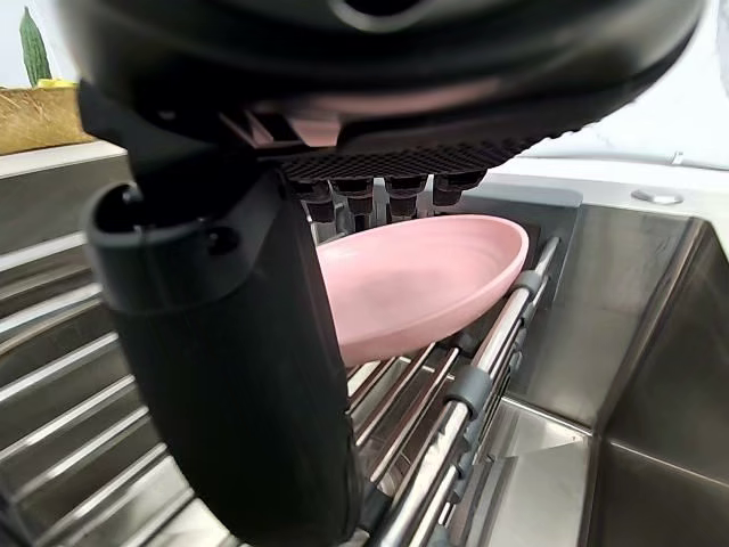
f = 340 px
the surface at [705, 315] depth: 21cm
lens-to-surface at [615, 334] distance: 26cm
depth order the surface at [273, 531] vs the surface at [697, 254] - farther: The surface at [697, 254]
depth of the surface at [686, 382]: 23cm
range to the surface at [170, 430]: 6cm
